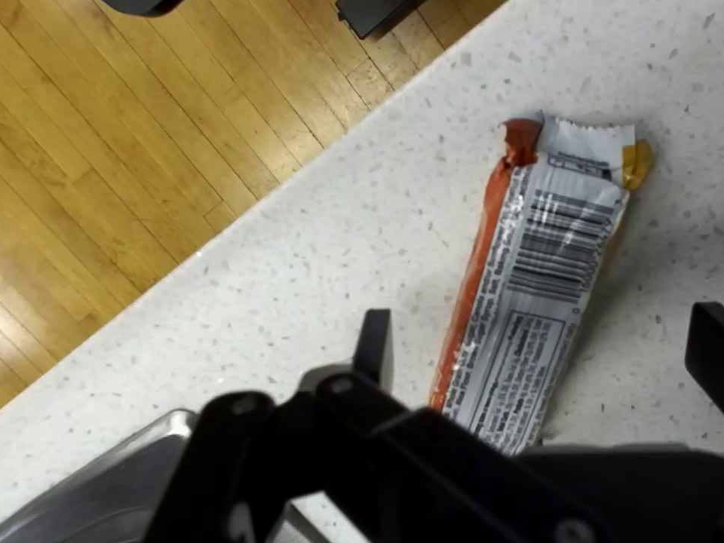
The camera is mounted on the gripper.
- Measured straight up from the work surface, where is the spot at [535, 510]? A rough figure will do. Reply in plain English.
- Measured up from the work surface, the spot at [535, 510] is at 12 centimetres.
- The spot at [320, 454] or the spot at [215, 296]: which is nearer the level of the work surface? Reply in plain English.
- The one that's lower is the spot at [215, 296].
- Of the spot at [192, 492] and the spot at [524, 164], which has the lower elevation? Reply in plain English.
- The one that's lower is the spot at [524, 164].
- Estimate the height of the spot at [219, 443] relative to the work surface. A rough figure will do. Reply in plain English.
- Measured up from the work surface, the spot at [219, 443] is at 11 centimetres.
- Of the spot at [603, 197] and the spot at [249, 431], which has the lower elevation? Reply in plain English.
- Of the spot at [603, 197] and the spot at [249, 431], the spot at [603, 197] is lower.
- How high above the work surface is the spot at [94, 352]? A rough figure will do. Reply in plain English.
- Measured up from the work surface, the spot at [94, 352] is at 0 centimetres.
